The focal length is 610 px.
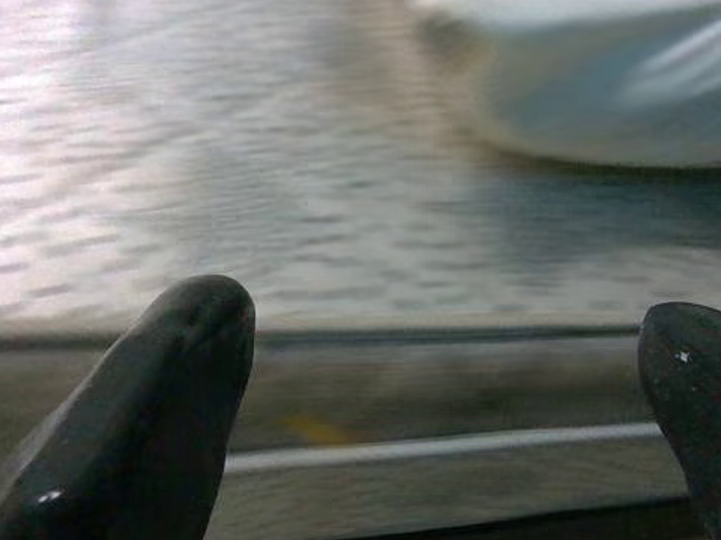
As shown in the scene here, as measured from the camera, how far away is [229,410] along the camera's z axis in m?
0.094

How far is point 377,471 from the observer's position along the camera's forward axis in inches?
12.40

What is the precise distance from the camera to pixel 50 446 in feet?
0.206

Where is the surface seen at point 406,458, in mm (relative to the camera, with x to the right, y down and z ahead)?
(24, 95, 305)

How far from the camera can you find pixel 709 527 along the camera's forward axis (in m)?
0.077

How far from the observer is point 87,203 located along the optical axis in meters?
0.288

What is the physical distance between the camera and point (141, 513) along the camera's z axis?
2.58 inches

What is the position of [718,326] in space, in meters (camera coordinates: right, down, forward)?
(0.051, 0.008, 0.083)

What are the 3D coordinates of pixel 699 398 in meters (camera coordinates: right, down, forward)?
(0.046, 0.017, 0.078)

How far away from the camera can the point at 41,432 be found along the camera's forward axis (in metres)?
0.066

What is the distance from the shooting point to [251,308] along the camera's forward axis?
0.338ft

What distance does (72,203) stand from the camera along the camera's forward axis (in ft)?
0.941

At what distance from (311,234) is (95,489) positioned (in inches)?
9.25
